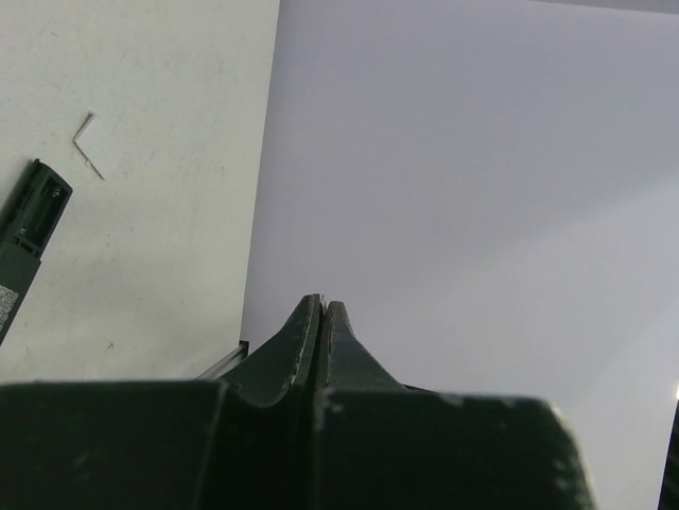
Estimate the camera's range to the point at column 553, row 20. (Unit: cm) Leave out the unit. 76.1
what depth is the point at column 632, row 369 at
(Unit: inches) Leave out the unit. 31.2
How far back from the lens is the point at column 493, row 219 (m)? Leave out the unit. 0.795
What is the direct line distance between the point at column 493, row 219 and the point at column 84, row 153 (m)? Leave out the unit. 0.683
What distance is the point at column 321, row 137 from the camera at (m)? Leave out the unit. 0.822
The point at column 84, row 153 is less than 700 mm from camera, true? Yes
